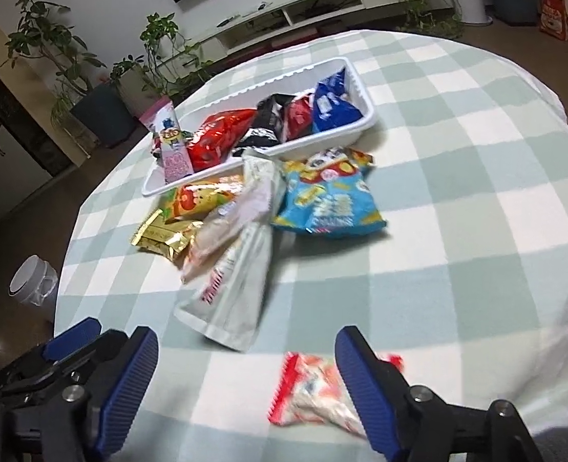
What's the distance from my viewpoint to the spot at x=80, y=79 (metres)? about 2.081 m
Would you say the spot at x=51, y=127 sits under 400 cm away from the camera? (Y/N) Y
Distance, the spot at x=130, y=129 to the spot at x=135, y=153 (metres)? about 2.136 m
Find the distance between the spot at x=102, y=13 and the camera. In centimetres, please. about 172.4 cm
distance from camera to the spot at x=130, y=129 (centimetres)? about 230.0 cm
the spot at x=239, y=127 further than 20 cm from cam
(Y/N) Y
